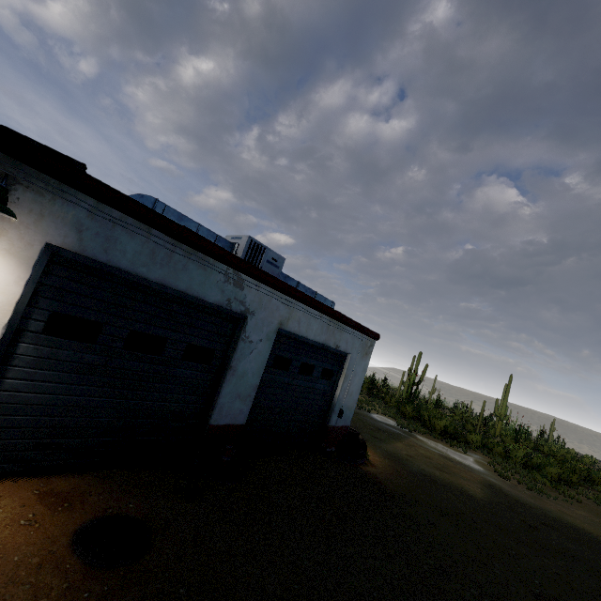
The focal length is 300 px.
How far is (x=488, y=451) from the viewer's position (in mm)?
26156

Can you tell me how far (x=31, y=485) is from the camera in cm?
419

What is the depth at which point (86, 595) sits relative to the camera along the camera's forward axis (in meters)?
3.03

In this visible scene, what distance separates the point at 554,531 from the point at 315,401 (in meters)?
10.1

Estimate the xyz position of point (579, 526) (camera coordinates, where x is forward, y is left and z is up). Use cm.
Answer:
(1264, -1175, -950)

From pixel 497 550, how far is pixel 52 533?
9.41 m

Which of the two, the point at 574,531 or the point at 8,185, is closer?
the point at 8,185

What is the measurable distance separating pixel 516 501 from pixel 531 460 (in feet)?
52.9

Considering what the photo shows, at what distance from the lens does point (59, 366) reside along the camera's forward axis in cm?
440

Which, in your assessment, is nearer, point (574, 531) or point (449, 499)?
point (449, 499)

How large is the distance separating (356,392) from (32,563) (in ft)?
29.1

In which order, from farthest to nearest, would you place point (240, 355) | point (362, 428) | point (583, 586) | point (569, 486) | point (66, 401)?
point (569, 486) → point (362, 428) → point (583, 586) → point (240, 355) → point (66, 401)

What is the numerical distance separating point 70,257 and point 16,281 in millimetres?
672

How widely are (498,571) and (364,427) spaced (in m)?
11.2

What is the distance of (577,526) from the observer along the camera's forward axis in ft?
41.1

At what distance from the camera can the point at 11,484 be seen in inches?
161

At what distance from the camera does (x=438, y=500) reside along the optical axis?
9.50 meters

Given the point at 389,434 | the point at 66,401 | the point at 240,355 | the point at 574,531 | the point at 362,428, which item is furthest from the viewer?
the point at 389,434

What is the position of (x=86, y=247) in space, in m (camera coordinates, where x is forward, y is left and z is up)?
(4.27, 3.04, 0.75)

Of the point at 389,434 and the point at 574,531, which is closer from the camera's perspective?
the point at 574,531

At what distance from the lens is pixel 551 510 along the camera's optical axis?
45.2 feet

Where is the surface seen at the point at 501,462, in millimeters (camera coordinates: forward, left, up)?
(23703, -15889, -12777)

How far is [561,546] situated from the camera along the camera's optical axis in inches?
372
